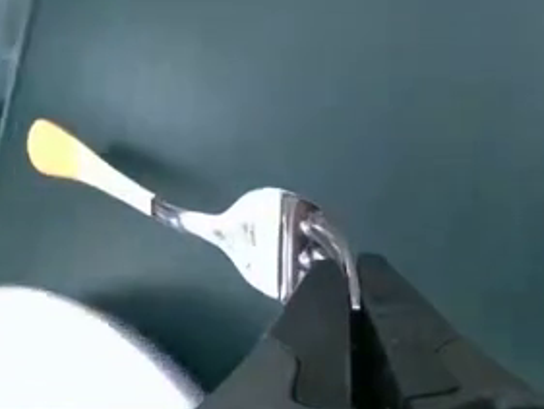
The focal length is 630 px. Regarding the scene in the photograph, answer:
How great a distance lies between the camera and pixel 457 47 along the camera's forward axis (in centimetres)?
18.8

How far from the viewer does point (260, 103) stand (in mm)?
223

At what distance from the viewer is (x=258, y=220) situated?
14.9cm

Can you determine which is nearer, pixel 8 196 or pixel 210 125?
pixel 210 125

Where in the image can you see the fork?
(223, 223)

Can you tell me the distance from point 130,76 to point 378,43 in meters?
0.11

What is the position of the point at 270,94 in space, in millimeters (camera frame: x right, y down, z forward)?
(-1, -39, 221)

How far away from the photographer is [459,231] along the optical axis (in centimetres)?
18.4

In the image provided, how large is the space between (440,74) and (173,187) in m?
0.11

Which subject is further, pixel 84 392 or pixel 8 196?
pixel 8 196

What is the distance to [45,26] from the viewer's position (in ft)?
0.94

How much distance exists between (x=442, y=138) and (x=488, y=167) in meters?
0.02

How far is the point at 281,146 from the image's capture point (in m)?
0.22

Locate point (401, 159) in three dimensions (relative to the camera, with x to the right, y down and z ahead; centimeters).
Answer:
(4.0, -1.4, 19.5)

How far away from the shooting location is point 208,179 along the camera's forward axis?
0.23 metres

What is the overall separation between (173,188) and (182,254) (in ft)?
0.08

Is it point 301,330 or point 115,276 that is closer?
point 301,330

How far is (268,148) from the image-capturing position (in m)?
0.22
